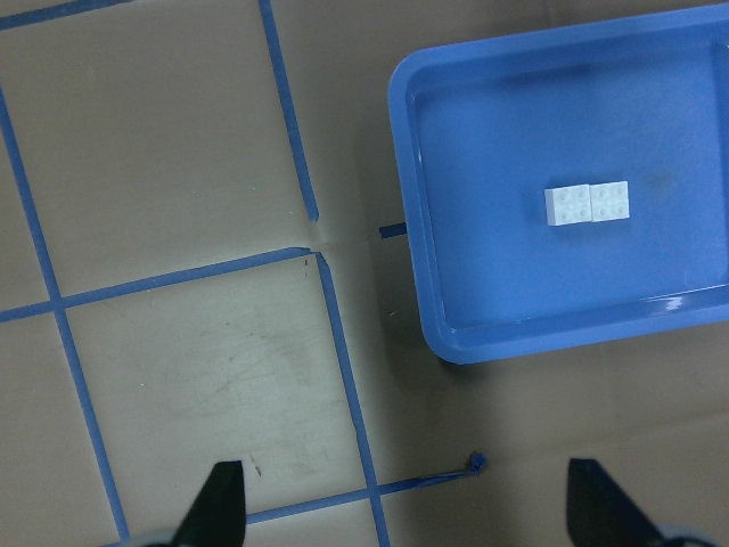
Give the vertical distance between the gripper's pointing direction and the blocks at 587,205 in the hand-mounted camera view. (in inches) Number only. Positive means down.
-3.3
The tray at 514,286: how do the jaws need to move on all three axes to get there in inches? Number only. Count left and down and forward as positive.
[-4.7, -0.4, 13.0]
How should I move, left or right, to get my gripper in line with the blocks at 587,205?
right
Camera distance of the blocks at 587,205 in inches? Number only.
18.1
